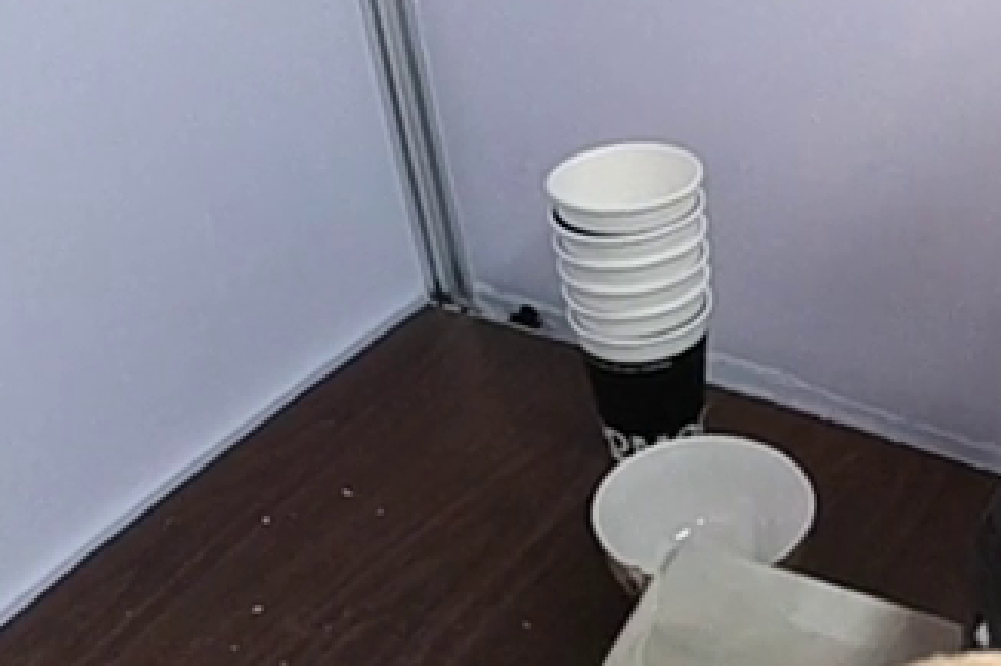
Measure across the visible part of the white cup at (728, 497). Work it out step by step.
Real span ≈ 11.9 cm
Opposite edges: (590, 525), (810, 482)
Apparent span = √((810 - 590)² + (525 - 482)²) = 224 px
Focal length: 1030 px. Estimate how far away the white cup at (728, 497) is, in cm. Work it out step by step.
Distance from the camera = focal length × real span / apparent span = 1030 × 11.9 / 224 = 54.7 cm
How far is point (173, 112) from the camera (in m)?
0.666
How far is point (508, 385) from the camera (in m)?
0.771
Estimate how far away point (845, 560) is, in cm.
58.0
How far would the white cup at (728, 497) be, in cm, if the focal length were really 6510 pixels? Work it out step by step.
Distance from the camera = focal length × real span / apparent span = 6510 × 11.9 / 224 = 345.8 cm
